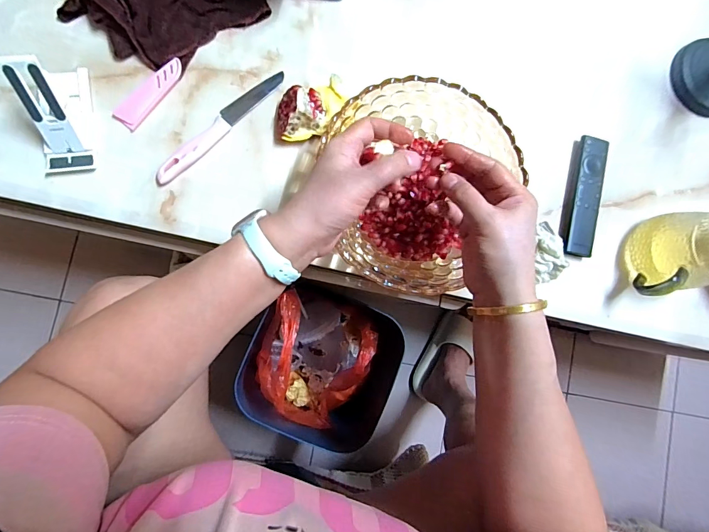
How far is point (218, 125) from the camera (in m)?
0.427
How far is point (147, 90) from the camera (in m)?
0.422
